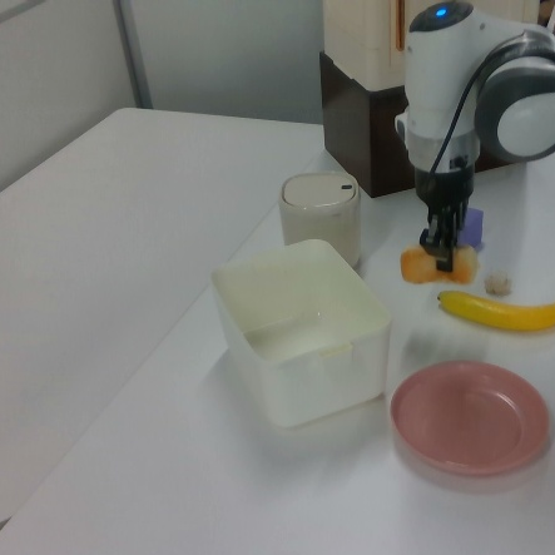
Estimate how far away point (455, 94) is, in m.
0.857
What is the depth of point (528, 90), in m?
0.764
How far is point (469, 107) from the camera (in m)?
0.884
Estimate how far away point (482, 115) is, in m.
0.798
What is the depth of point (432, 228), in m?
0.983
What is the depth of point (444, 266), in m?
1.060
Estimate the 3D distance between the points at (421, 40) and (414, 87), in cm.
5.5
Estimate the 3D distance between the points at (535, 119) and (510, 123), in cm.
2.5
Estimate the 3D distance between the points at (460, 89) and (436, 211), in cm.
17.2
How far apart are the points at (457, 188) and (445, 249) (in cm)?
9.6
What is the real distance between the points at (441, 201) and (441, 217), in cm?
2.4
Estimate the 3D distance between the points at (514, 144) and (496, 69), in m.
0.086
